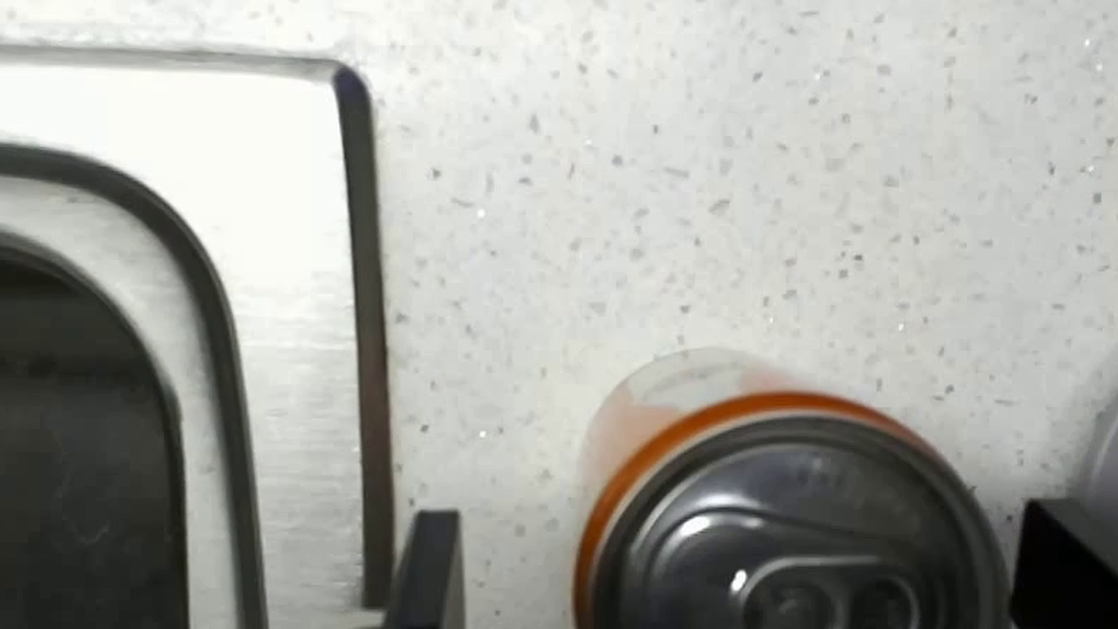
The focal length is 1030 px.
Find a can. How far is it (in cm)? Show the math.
Position in the image: (792, 577)
Endpoints: (577, 561), (1001, 561)
Apparent span = 1001 − 577 = 424 px
Real span ≈ 5.5 cm
Distance from the camera = focal length × real span / apparent span = 1030 × 5.5 / 424 = 13.4 cm
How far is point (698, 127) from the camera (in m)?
0.225
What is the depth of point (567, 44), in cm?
22.4
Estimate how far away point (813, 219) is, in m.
0.227
